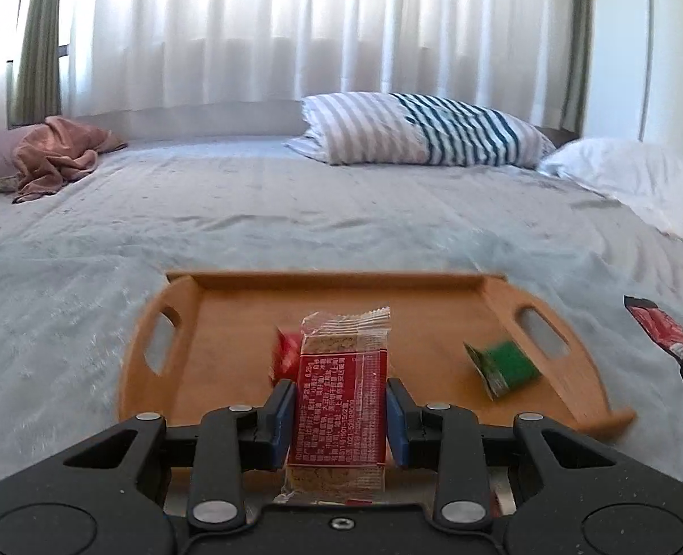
<question>Is the red cracker packet at (342,383) located more distant from the camera compared to the green packet at (506,363)?</question>
<answer>no</answer>
<question>need distance the white pillow at (645,183) to the striped pillow at (418,130)
A rough figure will do.</question>
<answer>0.74 m</answer>
<question>From where this photo was taken, how far away is the white pillow at (645,183)? A rough figure will do.</question>
<answer>1.01 m</answer>
<question>the sachet at (663,328) further than 0.5 m from cam</question>
<answer>no</answer>
